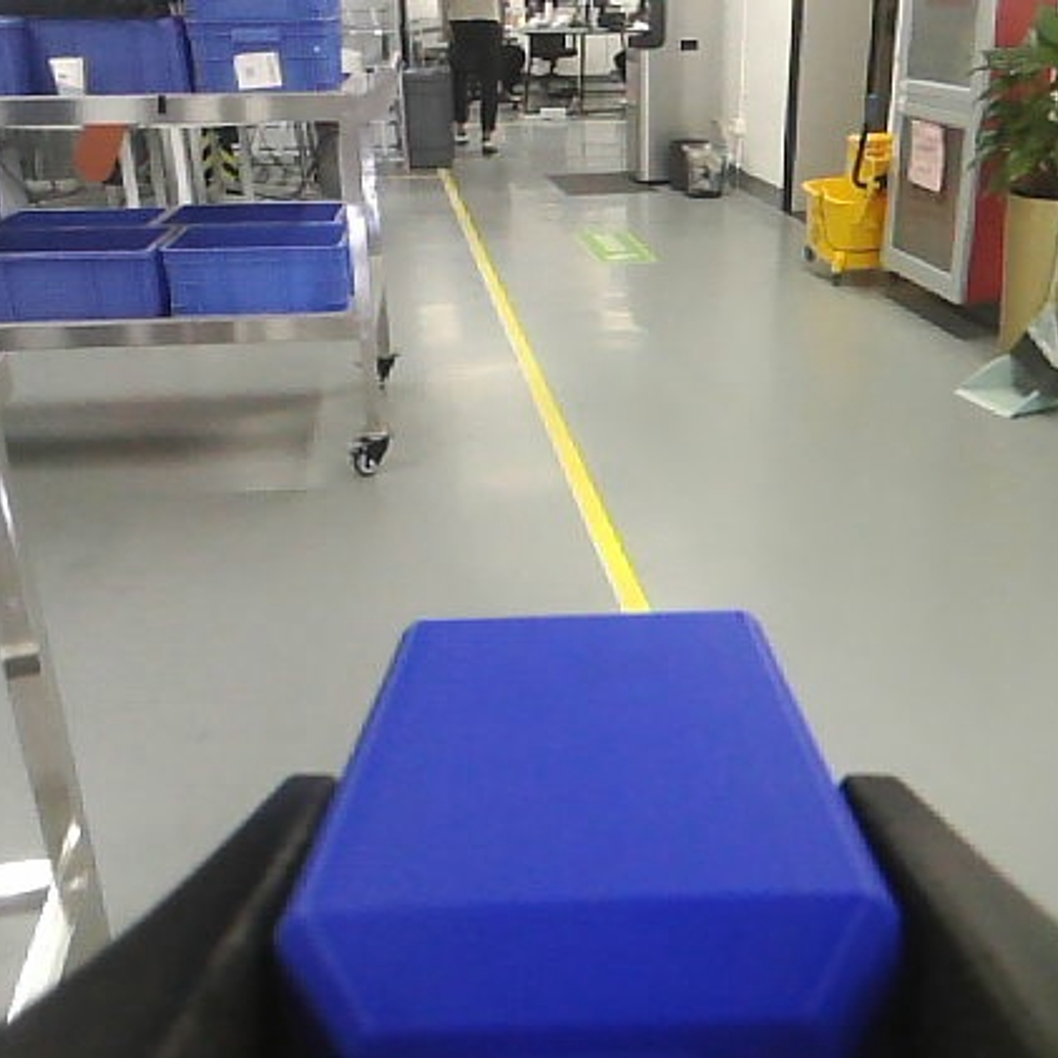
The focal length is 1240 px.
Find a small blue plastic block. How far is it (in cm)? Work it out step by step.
Location: (591, 918)
Opposite edges: (290, 909), (895, 909)
Size in the image = 895 - 290 = 605 px
Physical size: about 4.3 cm
Depth = focal length * physical size / size in the image = 1240 * 4.3 / 605 = 8.8 cm
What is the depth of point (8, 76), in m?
2.655
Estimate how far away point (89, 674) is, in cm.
212.9
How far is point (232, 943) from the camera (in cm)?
8.6
